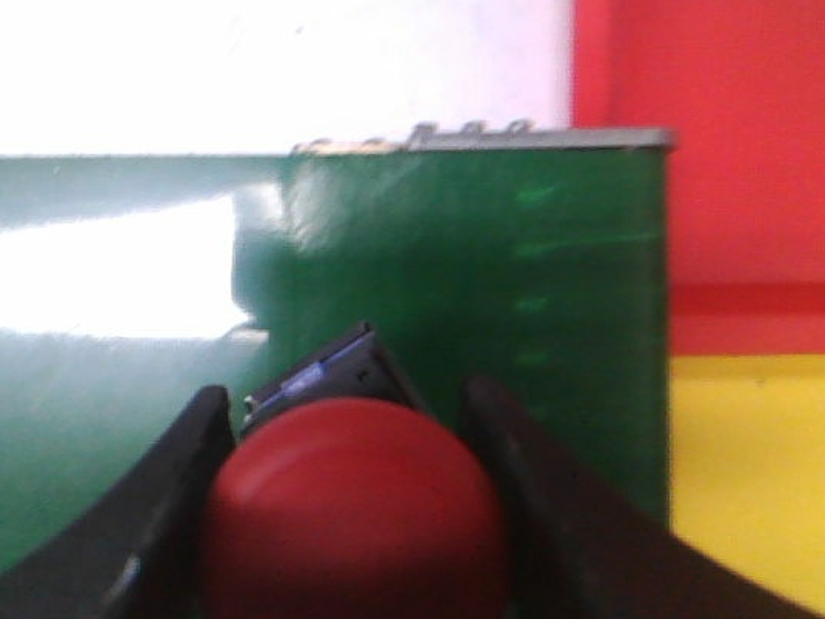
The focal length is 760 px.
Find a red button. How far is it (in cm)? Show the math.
Location: (353, 515)
Edges: (208, 509), (497, 509)
Apparent span = 497 - 208 = 289 px
Physical span ≈ 3.4 cm
Depth = focal length * physical span / apparent span = 760 * 3.4 / 289 = 8.9 cm
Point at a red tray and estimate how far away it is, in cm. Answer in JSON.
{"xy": [707, 83], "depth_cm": 29.6}
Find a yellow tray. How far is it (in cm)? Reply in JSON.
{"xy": [761, 476], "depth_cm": 28.3}
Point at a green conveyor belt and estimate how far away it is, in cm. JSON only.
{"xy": [53, 345], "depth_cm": 20.5}
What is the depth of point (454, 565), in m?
0.08
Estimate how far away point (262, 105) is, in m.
0.28
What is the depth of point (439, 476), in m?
0.09
